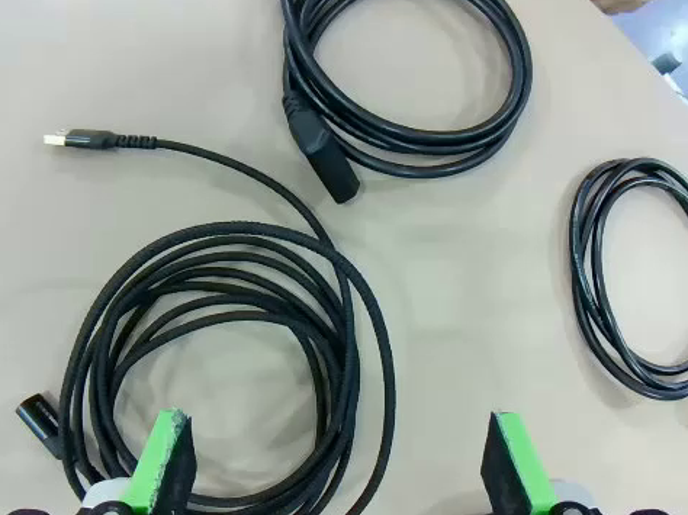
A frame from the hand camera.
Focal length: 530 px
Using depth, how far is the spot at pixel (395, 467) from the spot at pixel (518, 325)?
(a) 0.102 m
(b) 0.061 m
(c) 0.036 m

a

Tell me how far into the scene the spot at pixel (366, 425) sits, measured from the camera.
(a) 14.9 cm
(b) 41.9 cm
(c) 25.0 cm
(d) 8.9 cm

c

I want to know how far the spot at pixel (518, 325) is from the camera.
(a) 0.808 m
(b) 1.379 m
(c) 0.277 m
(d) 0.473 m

c

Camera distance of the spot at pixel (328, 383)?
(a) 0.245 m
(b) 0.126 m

a

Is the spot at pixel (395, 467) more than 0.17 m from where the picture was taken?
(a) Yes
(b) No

a

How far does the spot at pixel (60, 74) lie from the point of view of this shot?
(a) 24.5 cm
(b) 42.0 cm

a

